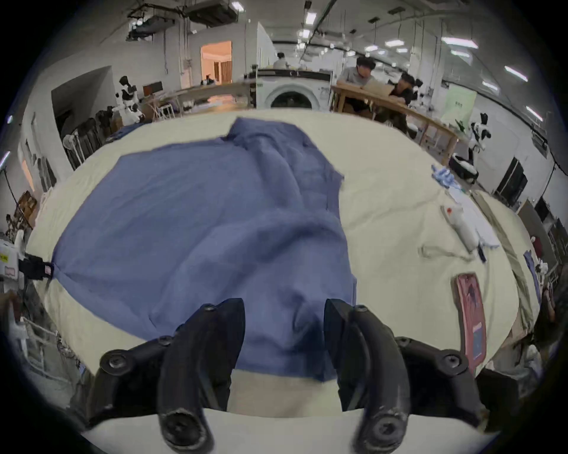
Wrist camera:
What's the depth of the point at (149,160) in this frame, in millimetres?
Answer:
325 millimetres
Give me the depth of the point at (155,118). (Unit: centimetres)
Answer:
278.2 centimetres
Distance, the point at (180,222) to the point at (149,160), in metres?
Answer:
0.293 metres
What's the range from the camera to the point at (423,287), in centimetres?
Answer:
15.8 centimetres
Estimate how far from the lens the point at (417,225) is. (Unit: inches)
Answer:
9.0 inches
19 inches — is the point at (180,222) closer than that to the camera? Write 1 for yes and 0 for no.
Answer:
1
